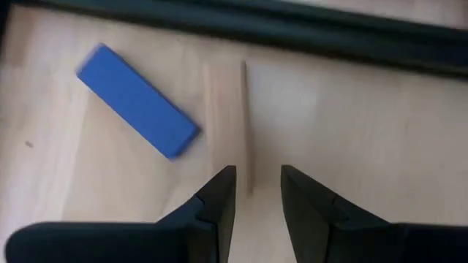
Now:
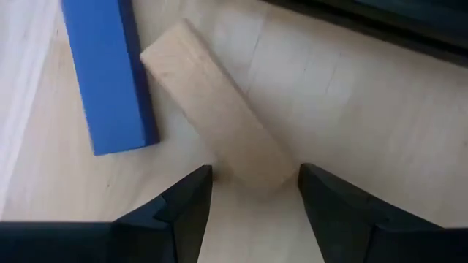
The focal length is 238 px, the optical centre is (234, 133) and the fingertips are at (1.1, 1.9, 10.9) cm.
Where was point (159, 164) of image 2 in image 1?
[181, 174]
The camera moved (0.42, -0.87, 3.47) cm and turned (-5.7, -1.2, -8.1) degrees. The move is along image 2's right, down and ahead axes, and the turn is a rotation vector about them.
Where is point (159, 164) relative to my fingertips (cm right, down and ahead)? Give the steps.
Same point in image 1: (181, 174)
Lens distortion: small
Corrected for the turn = (181, 174) rotated by (5.7, 1.2, 8.1) degrees = (183, 143)
Parallax in x = 183 − 159 = 24 px
Pixels from centre = 183 − 234 = -51 px
Depth = (focal length × move right − pixels from centre × move ahead) ÷ parallax = (238 × 0.42 − (-51) × 3.47) ÷ 24 = (99.96 − (-176.97)) ÷ 24 = 276.93 ÷ 24 = 11.5 cm
Right of the camera = (x − centre x) × depth ÷ focal length = (159 − 234) × 11.5 ÷ 238 = -3.6 cm
Down from the camera = (y − centre y) × depth ÷ focal length = (164 − 133) × 11.5 ÷ 238 = 1.5 cm
Offset = (right, down, depth) − fingertips = (-3.6, 1.5, 11.5) − (1.1, 1.9, 10.9) = (-4.7, -0.4, 0.6) cm
Would the fingertips close on that exact spot? maybe
